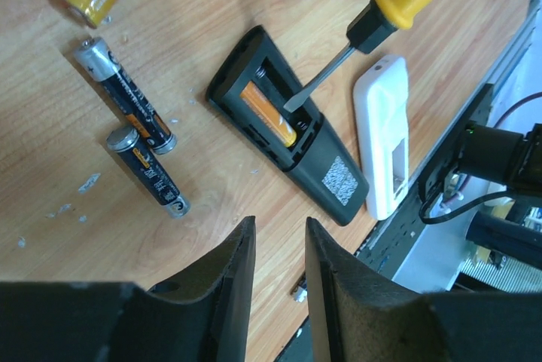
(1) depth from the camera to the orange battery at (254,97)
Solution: It's about 5.5 inches away.
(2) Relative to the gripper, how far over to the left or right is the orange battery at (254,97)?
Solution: For the orange battery at (254,97): 0.4 inches left.
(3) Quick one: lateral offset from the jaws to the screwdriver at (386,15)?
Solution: 1.4 inches right.
